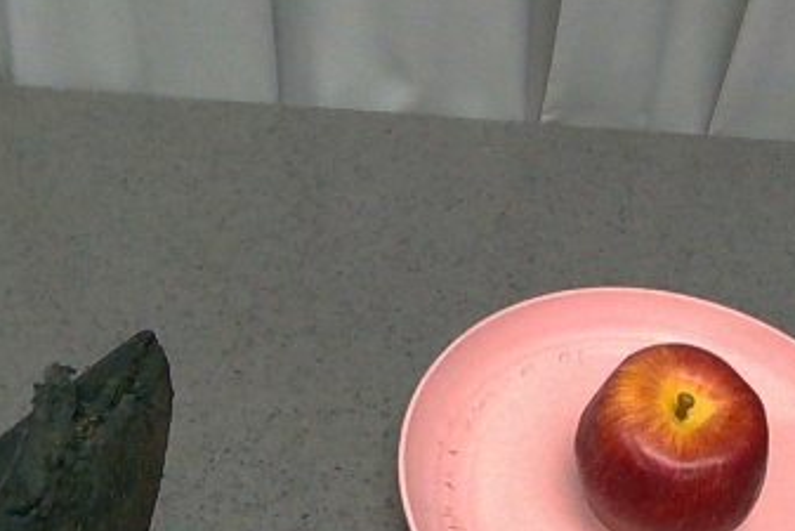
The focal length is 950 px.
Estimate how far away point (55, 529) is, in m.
0.07
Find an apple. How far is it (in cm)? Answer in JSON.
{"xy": [675, 449], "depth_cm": 36.7}
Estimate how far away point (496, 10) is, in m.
0.68
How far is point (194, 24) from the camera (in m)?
0.71
